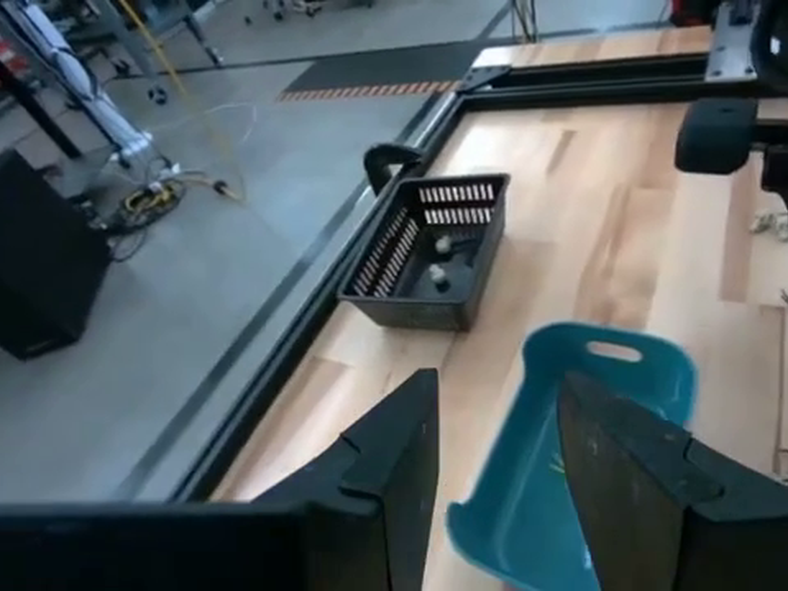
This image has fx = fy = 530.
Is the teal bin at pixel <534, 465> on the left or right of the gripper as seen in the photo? right
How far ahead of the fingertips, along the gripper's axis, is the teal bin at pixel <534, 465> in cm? approximately 18.3 centimeters
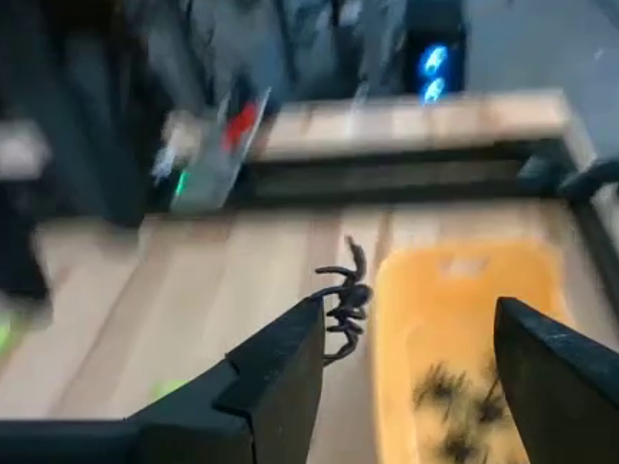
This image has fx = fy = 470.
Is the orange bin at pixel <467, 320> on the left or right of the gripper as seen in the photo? right
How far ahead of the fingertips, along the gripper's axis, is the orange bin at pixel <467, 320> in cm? approximately 16.8 centimeters
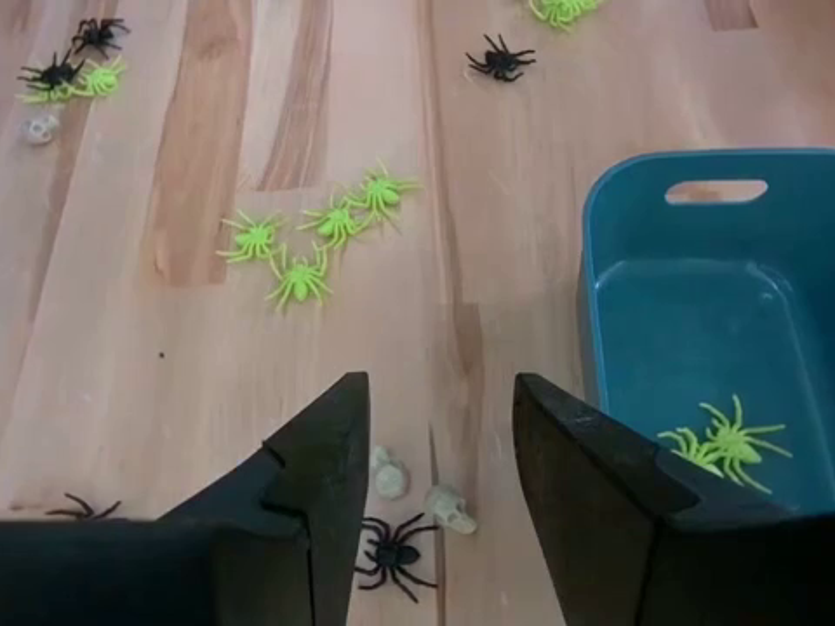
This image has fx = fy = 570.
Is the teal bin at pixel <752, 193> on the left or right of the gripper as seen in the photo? right
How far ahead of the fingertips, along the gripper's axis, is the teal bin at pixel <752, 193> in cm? approximately 11.0 centimeters
